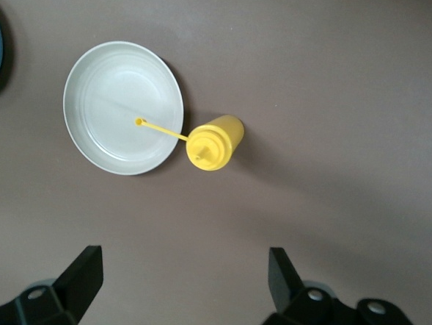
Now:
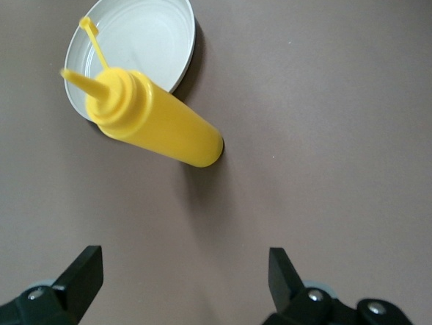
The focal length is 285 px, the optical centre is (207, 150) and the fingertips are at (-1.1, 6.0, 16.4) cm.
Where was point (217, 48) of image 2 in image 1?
[185, 65]
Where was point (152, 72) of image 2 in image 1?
[149, 110]
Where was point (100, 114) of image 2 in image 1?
[211, 163]
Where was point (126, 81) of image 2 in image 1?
[215, 139]
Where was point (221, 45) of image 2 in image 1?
[185, 61]
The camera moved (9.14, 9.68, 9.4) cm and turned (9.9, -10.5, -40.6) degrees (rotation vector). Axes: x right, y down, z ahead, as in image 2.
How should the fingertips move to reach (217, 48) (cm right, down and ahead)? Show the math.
Same point in image 1: (185, 65)
Lens distortion: small
Corrected for the turn = (185, 65) rotated by (-9.9, 10.5, 40.6) degrees = (276, 135)
Disparity in y = 135 − 48 = 87 px
Pixels from centre = 135 − 150 = -15 px
Depth = (focal length × move down − pixels from centre × move ahead) / disparity = (285 × 9.68 − (-15) × 9.4) / 87 = (2758.8 − (-141)) / 87 = 2899.8 / 87 = 33.3 cm
Right of the camera = (x − centre x) × depth / focal length = (217 − 207) × 33.3 / 285 = 1.2 cm
Down from the camera = (y − centre y) × depth / focal length = (48 − 150) × 33.3 / 285 = -11.9 cm
From the fingertips = (right, down, depth) − fingertips = (1.2, -11.9, 33.3) − (-1.1, 6.0, 16.4) = (2.3, -17.9, 16.9) cm
Between the fingers? no
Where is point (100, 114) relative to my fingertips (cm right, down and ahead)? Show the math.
Same point in image 1: (211, 163)
Lens distortion: small
Corrected for the turn = (211, 163) rotated by (-9.9, 10.5, 40.6) degrees = (233, 228)
Disparity in x = 233 − 100 = 133 px
Pixels from centre = 233 − 207 = 26 px
Depth = (focal length × move right − pixels from centre × move ahead) / disparity = (285 × 9.14 − 26 × 9.4) / 133 = (2604.9 − 244.4) / 133 = 2360.5 / 133 = 17.7 cm
Right of the camera = (x − centre x) × depth / focal length = (100 − 207) × 17.7 / 285 = -6.6 cm
Down from the camera = (y − centre y) × depth / focal length = (114 − 150) × 17.7 / 285 = -2.2 cm
From the fingertips = (right, down, depth) − fingertips = (-6.6, -2.2, 17.7) − (-1.1, 6.0, 16.4) = (-5.5, -8.2, 1.3) cm
Between the fingers? no
